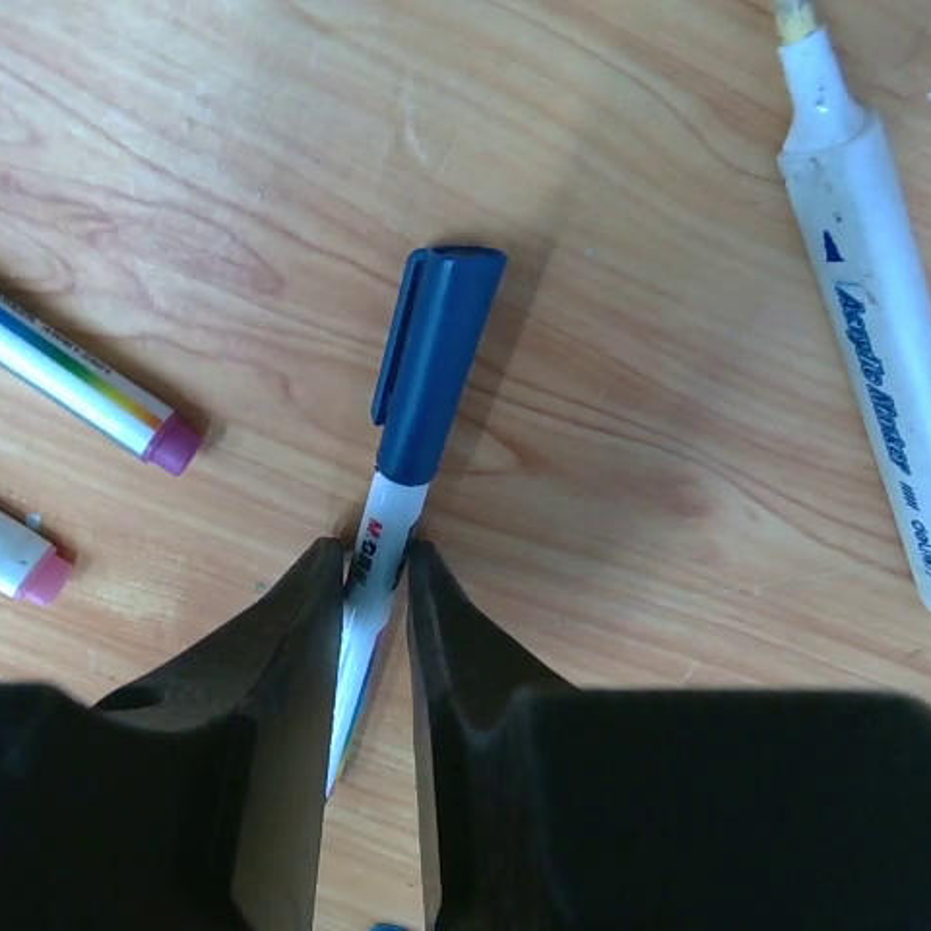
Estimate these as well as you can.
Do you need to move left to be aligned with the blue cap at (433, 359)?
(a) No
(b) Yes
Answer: (a) No
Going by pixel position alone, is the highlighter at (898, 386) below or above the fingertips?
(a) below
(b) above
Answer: (b) above
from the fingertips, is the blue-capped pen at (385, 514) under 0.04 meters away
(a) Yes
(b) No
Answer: (a) Yes
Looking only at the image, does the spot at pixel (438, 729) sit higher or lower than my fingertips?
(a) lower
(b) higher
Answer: (a) lower
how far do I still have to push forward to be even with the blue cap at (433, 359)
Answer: 0.006 meters.
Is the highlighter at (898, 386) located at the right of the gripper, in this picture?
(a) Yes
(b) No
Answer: (a) Yes
